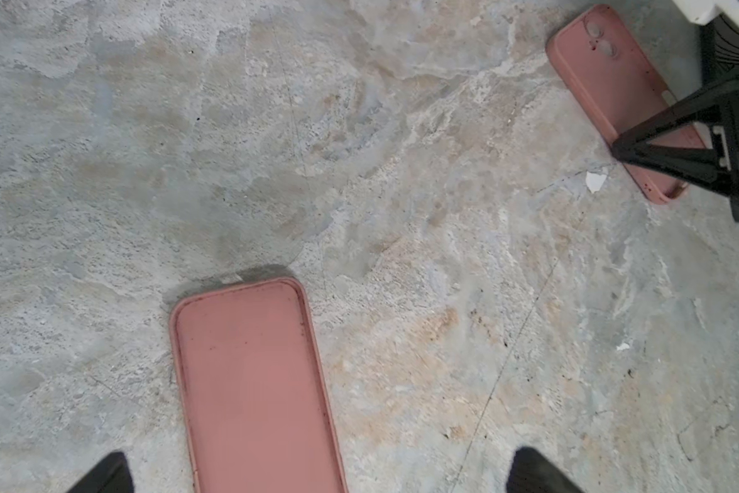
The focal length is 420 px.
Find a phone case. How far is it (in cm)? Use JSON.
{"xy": [271, 488], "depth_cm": 22.0}
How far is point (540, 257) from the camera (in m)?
0.292
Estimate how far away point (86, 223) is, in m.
0.225
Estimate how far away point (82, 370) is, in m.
0.211
